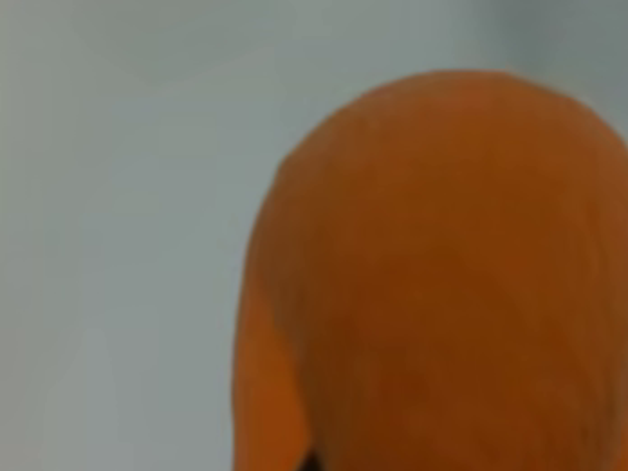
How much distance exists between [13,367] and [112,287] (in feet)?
0.118

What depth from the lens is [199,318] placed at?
292mm

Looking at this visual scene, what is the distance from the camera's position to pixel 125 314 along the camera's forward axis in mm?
298

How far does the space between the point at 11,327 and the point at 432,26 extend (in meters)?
0.139

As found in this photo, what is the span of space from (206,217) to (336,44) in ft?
0.186

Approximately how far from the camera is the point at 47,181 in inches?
11.87

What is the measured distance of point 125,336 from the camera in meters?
0.298

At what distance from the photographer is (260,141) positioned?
0.285m

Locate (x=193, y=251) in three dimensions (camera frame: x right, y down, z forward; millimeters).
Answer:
(-31, 4, 292)

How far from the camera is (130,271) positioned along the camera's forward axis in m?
0.297

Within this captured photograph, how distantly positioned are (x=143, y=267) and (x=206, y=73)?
0.178 ft

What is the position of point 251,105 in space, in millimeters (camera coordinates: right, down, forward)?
(-16, -34, 285)

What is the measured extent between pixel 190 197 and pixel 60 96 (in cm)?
4.5

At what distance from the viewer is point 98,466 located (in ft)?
0.990

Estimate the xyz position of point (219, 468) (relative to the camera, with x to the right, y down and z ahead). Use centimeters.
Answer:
(-2.4, 6.0, 29.2)

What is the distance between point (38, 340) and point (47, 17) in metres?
0.087

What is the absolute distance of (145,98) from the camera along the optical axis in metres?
0.293

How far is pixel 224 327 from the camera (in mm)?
290
